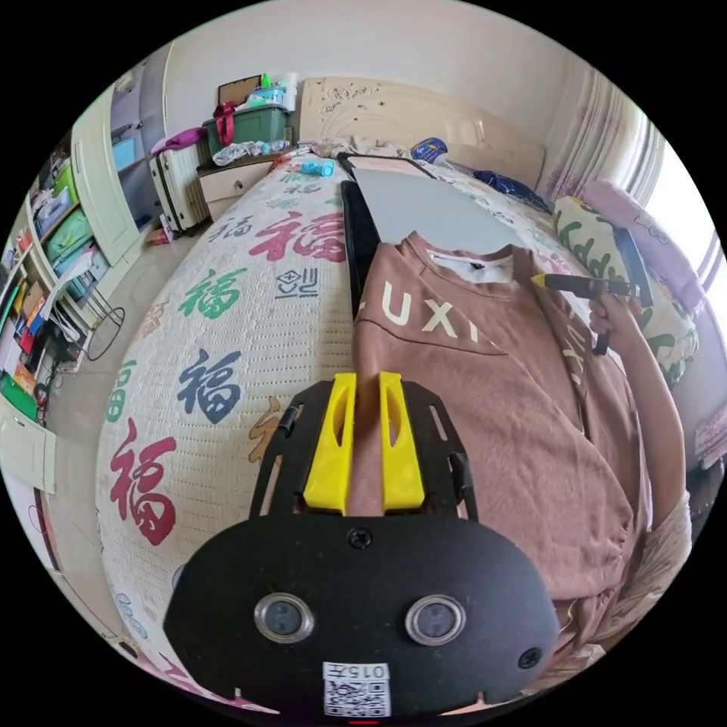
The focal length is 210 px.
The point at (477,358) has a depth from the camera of 22.6 cm.
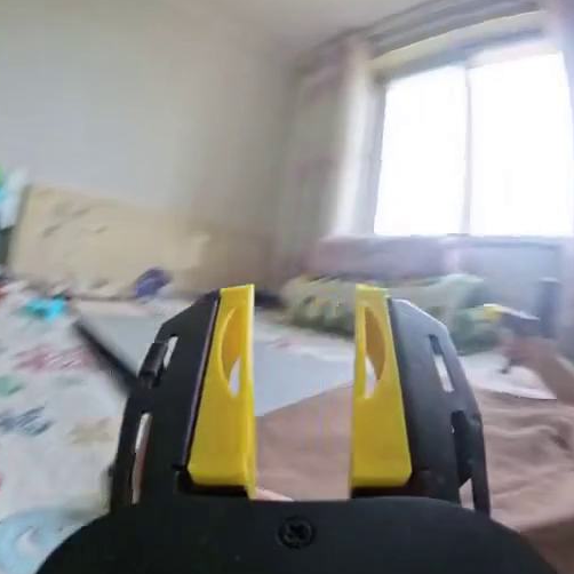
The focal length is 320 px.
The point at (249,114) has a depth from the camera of 296.2 cm.
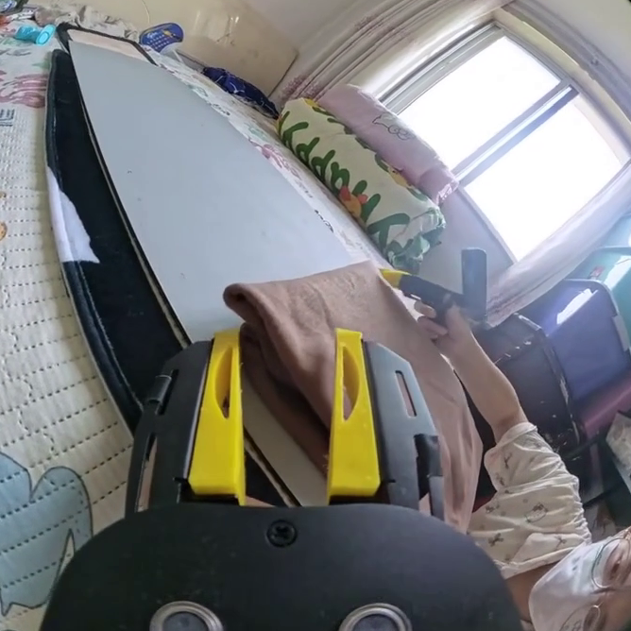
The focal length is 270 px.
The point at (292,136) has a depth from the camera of 127.9 cm.
